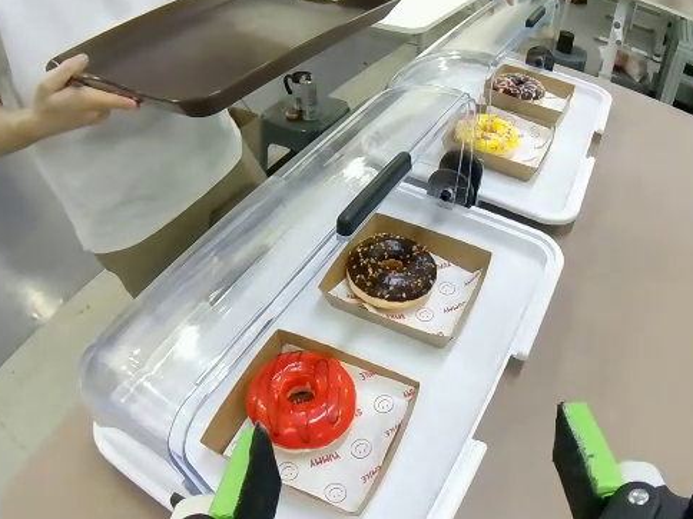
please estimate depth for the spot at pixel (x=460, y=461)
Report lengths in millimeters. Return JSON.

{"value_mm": 386}

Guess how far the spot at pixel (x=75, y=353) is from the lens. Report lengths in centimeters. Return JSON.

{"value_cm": 146.7}

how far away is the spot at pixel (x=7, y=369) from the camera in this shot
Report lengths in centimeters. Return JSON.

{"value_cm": 141.6}

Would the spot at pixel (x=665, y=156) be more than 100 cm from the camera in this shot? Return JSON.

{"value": false}

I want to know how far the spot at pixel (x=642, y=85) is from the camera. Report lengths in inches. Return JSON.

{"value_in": 82.6}

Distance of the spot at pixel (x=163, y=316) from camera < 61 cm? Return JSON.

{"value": true}

